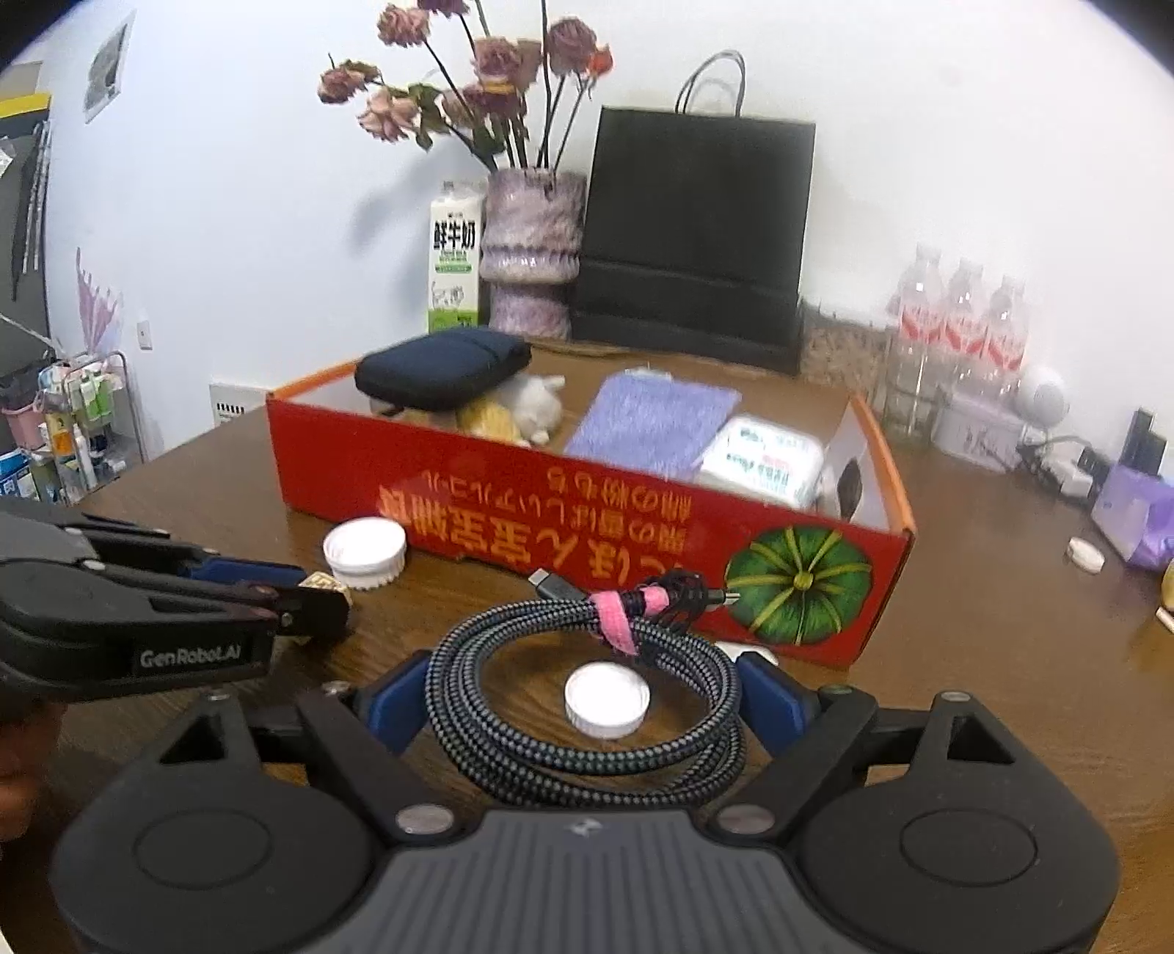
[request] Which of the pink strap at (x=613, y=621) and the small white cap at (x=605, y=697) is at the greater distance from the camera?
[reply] The small white cap
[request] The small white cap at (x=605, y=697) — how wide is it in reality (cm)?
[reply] 3 cm
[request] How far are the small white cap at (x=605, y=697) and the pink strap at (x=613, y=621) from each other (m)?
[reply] 0.04 m
